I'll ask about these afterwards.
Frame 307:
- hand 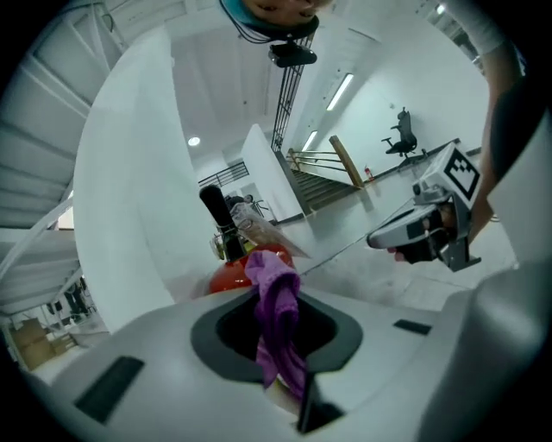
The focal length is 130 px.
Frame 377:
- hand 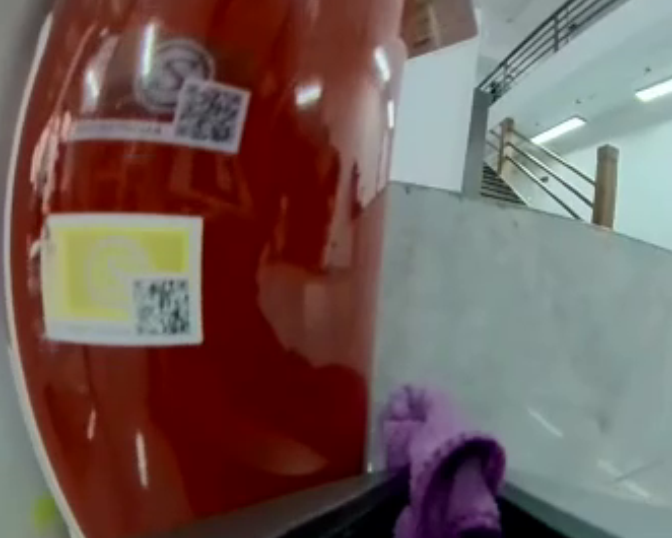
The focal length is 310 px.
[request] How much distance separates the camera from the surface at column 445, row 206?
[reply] About 20.6 centimetres.
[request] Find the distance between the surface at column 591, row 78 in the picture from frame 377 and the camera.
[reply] About 245.2 centimetres.
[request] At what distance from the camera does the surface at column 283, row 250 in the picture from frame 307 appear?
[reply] About 18.2 centimetres.
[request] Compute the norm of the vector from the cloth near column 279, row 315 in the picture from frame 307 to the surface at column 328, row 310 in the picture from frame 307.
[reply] About 3.3 centimetres.
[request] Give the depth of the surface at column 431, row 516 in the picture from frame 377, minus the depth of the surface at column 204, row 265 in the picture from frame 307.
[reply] -13.9 centimetres.
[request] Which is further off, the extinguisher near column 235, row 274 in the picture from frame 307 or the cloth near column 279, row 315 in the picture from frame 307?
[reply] The extinguisher.
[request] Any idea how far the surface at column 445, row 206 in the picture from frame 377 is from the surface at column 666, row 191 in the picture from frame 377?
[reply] About 397.3 centimetres.
